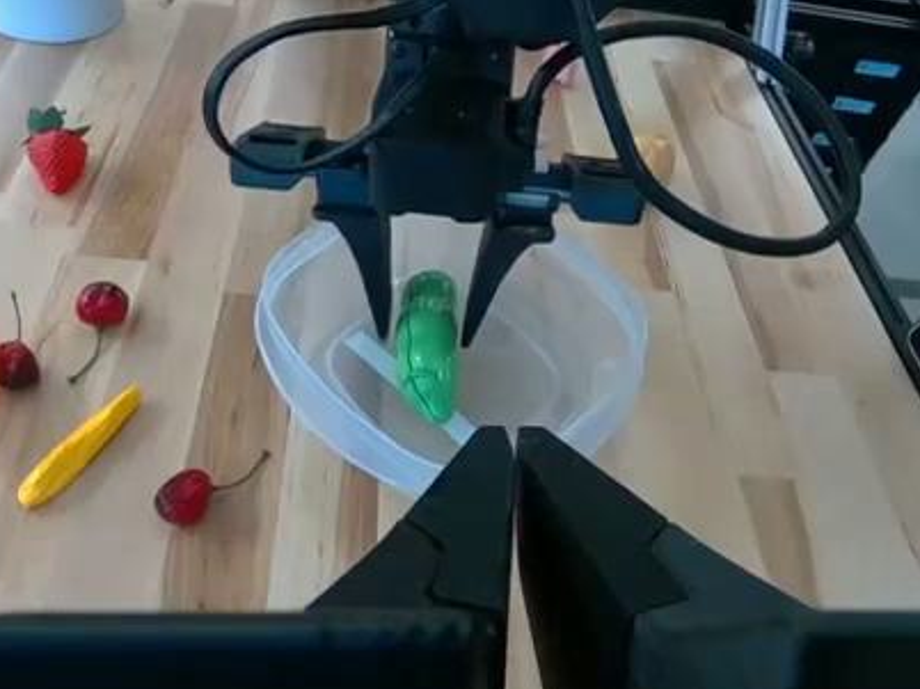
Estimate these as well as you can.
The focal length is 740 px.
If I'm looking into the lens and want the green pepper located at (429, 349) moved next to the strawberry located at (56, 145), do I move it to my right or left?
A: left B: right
B

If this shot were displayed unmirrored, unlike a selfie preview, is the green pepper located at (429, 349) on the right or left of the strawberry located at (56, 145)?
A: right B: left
A

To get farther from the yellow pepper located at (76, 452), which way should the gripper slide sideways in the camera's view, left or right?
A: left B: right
B

